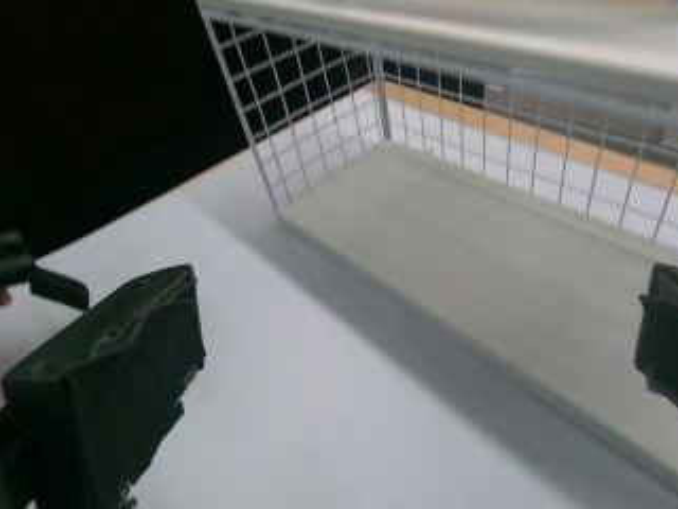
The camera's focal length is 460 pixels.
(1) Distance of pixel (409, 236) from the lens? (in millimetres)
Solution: It's 376 mm away.
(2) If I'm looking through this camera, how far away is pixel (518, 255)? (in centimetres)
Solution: Roughly 33.5 cm.
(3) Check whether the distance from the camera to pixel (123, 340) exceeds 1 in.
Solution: yes
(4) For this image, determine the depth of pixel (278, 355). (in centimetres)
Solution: Approximately 33.9 cm.
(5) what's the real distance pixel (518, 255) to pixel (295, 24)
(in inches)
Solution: About 8.6 in.
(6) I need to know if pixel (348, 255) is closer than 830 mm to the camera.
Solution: yes
